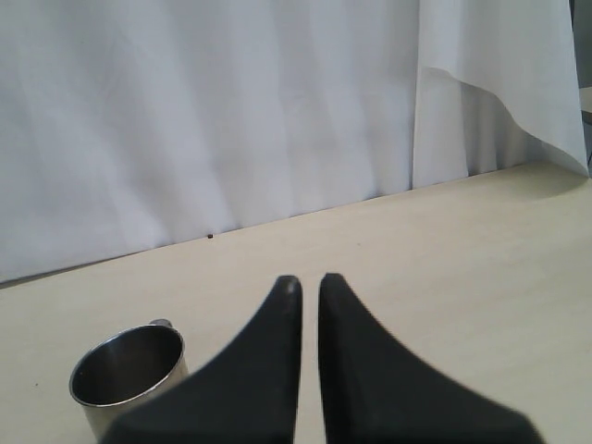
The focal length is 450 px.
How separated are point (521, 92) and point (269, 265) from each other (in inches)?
17.63

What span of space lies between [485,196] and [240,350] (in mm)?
717

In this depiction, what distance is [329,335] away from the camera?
0.294ft

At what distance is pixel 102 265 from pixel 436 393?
27.57 inches

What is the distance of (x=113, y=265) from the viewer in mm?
680

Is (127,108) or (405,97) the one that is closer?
(127,108)

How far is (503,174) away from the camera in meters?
0.80

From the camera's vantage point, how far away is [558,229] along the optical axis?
0.60 meters

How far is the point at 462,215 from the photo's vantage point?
673 millimetres

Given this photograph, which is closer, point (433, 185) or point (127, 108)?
point (127, 108)

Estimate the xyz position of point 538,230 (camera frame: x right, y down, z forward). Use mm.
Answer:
(320, 36, 605)

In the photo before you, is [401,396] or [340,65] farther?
[340,65]

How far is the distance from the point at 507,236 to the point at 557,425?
30.0 centimetres

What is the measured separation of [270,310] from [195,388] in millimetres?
31

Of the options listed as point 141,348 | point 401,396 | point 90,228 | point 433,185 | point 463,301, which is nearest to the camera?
point 401,396

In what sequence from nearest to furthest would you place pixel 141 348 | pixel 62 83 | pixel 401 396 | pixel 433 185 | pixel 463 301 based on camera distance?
pixel 401 396 → pixel 141 348 → pixel 463 301 → pixel 62 83 → pixel 433 185

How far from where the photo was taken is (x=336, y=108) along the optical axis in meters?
0.69

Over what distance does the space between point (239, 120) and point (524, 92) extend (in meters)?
0.42

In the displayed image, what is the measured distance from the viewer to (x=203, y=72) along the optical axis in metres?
0.62

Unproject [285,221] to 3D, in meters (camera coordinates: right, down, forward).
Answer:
(-0.016, 0.030, 0.741)

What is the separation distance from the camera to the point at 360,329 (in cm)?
8.6

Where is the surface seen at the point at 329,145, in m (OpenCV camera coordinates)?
(0.054, -0.090, 0.715)

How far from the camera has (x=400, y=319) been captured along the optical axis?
0.48 meters
